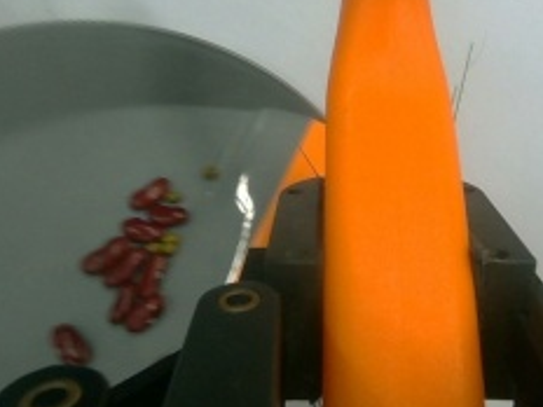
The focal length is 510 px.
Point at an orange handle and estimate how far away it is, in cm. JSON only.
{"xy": [403, 391], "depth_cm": 6.8}
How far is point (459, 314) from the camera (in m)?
0.073
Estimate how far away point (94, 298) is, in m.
0.176
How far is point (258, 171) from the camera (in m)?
0.202
